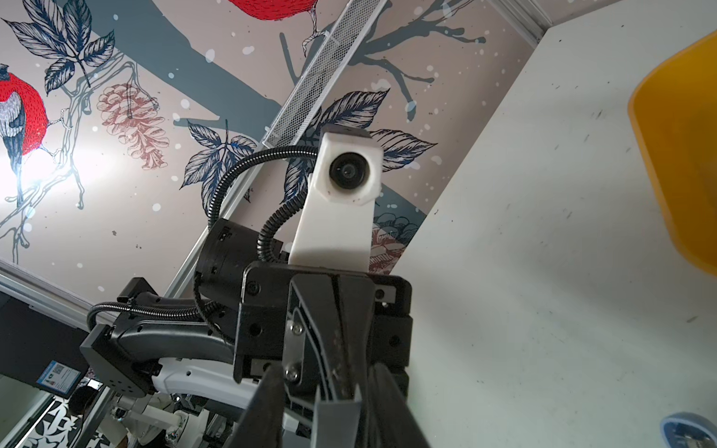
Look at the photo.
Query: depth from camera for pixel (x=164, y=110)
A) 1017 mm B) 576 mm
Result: B
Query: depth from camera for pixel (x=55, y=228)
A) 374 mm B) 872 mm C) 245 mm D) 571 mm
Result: D
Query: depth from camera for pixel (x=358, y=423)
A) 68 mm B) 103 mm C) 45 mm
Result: B
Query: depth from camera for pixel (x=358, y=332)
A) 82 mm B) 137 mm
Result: B
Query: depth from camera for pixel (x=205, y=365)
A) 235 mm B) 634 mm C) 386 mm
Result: C
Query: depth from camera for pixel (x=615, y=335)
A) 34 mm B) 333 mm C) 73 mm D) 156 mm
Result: B
